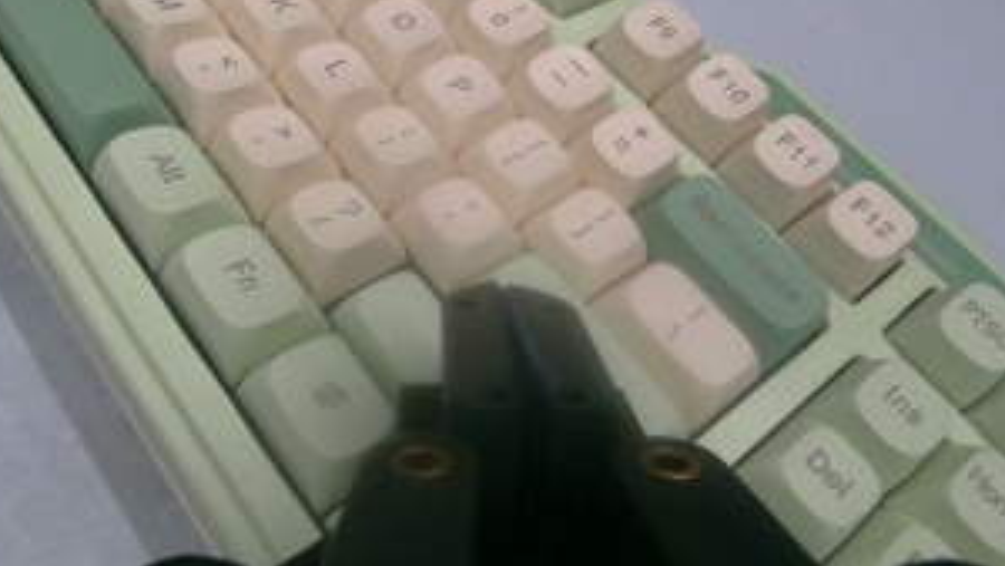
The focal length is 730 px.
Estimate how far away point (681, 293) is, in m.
0.123
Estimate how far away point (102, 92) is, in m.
0.122
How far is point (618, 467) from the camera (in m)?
0.071
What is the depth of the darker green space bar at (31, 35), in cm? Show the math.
True size: about 1.7 cm
Edge pixels: (3, 55), (84, 1)
Apparent size = sqrt((84 - 3)^2 + (55 - 1)^2) = 97 px
Distance from the camera = focal length * true size / apparent size = 730 * 1.7 / 97 = 12.8 cm
